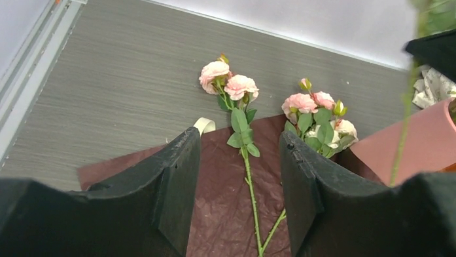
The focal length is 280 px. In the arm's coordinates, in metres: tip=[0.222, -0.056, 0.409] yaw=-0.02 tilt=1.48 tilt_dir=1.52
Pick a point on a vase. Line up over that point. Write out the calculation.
Vase: pixel (438, 145)
Spot straight below the gripper: (163, 241)
Offset right in the picture ≈ 0.376 m
Offset up in the picture ≈ 0.120 m
Picture right, in the arm's axes = (cos(yaw), sin(yaw)) = (cos(-0.02), sin(-0.02)) = (1.000, -0.020)
Picture up, in the arm's axes = (-sin(yaw), cos(yaw)) = (0.020, 1.000)
Move = offset right × picture right + offset up × picture up = 0.376 × (1.000, -0.020) + 0.120 × (0.020, 1.000) = (0.378, 0.112) m
New position = tip + move = (0.222, -0.056) + (0.378, 0.112) = (0.600, 0.056) m
Distance to move = √(0.378² + 0.112²) = 0.394 m
Lined up to begin with (within 0.02 m)? 0.394 ≥ 0.02, so no
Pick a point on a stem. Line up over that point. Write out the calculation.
Stem: pixel (279, 221)
Spot straight below the gripper: (163, 241)
Offset right in the picture ≈ 0.204 m
Offset up in the picture ≈ 0.043 m
Picture right, in the arm's axes = (cos(yaw), sin(yaw)) = (cos(-0.02), sin(-0.02)) = (1.000, -0.020)
Picture up, in the arm's axes = (-sin(yaw), cos(yaw)) = (0.020, 1.000)
Move = offset right × picture right + offset up × picture up = 0.204 × (1.000, -0.020) + 0.043 × (0.020, 1.000) = (0.205, 0.039) m
New position = tip + move = (0.222, -0.056) + (0.205, 0.039) = (0.427, -0.017) m
Distance to move = √(0.205² + 0.039²) = 0.209 m
Lined up to begin with (within 0.02 m)? 0.209 ≥ 0.02, so no
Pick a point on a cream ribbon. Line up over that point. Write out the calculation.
Cream ribbon: pixel (205, 125)
Spot straight below the gripper: (163, 241)
Offset right in the picture ≈ 0.049 m
Offset up in the picture ≈ 0.214 m
Picture right, in the arm's axes = (cos(yaw), sin(yaw)) = (cos(-0.02), sin(-0.02)) = (1.000, -0.020)
Picture up, in the arm's axes = (-sin(yaw), cos(yaw)) = (0.020, 1.000)
Move = offset right × picture right + offset up × picture up = 0.049 × (1.000, -0.020) + 0.214 × (0.020, 1.000) = (0.053, 0.213) m
New position = tip + move = (0.222, -0.056) + (0.053, 0.213) = (0.275, 0.157) m
Distance to move = √(0.053² + 0.213²) = 0.219 m
Lined up to begin with (within 0.02 m)? 0.219 ≥ 0.02, so no
